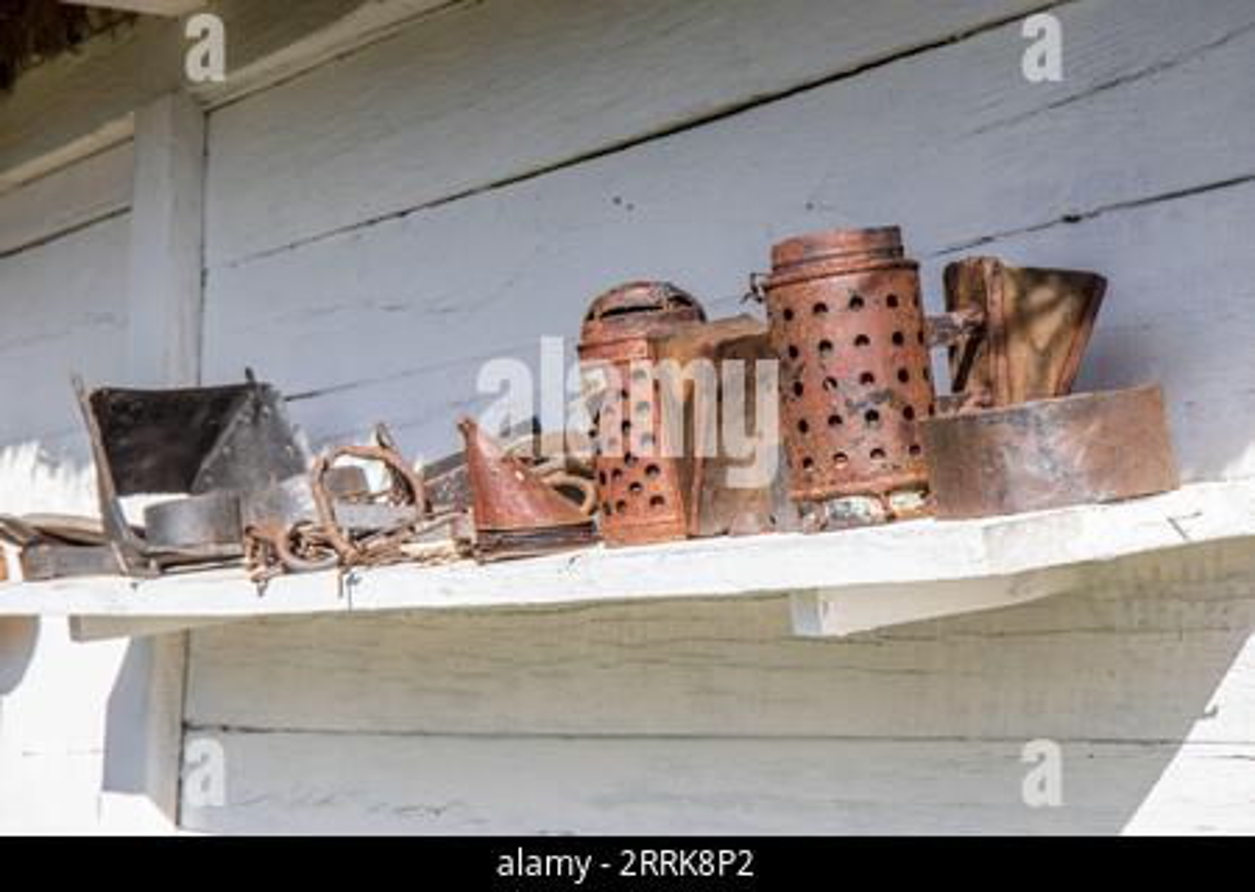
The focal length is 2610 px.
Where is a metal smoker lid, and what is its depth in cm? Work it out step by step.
Position in the image: (640, 310)
Endpoints: (584, 324), (695, 299)
Size in the image = √((695 - 584)² + (324 - 299)²) = 114 px
Physical size ≈ 8.1 cm
Depth = focal length · physical size / size in the image = 2610 · 8.1 / 114 = 185.4 cm
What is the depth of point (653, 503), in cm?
181.3
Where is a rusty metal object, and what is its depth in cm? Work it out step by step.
Position in the image: (852, 372)
Endpoints: (838, 232), (865, 519)
Size in the image = √((865 - 838)² + (519 - 232)²) = 288 px
Physical size ≈ 18.8 cm
Depth = focal length · physical size / size in the image = 2610 · 18.8 / 288 = 170.4 cm
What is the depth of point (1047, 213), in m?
1.87
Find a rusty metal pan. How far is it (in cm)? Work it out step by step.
Position in the image: (1050, 455)
Endpoints: (930, 469), (1169, 439)
Size in the image = √((1169 - 930)² + (469 - 439)²) = 241 px
Physical size ≈ 15.0 cm
Depth = focal length · physical size / size in the image = 2610 · 15.0 / 241 = 162.4 cm
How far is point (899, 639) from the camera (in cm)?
196.0
